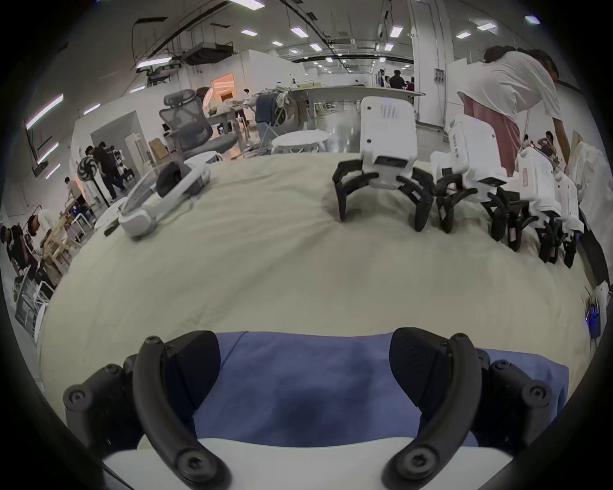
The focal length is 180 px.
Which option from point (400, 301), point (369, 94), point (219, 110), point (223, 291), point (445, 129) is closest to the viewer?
point (400, 301)

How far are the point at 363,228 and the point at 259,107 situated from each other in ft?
5.988

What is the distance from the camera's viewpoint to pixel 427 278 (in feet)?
0.578

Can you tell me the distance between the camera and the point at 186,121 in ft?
4.365

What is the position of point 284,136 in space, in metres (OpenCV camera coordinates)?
(-0.123, -0.603, 0.883)

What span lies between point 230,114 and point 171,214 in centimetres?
196.2

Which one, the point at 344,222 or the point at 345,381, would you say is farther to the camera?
the point at 344,222

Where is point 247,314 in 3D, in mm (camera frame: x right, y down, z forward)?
(-61, 70, 169)

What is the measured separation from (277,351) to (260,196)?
11.28 inches

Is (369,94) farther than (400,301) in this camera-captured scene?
Yes

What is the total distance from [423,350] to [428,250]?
0.605ft

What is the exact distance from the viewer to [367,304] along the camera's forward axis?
166mm

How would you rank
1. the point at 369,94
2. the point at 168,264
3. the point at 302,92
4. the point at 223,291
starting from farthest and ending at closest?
the point at 302,92, the point at 369,94, the point at 168,264, the point at 223,291

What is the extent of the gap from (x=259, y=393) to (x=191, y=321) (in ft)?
0.366

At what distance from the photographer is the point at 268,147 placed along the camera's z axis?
217.3cm

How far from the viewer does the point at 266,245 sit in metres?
0.241

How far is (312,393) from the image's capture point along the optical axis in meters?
0.104

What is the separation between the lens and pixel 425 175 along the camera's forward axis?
8.52 inches

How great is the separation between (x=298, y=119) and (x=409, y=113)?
6.414 feet

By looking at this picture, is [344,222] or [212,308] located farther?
[344,222]

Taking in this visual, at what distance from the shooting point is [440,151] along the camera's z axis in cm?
212.2

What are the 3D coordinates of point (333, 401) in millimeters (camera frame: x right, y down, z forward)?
(19, 113, 98)

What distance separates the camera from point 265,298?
7.16 inches
